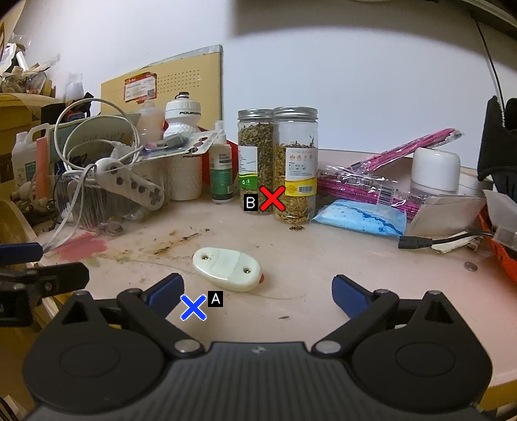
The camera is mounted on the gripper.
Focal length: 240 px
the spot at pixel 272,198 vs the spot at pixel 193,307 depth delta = 17.1 cm
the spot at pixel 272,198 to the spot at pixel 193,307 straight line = 20.5 cm
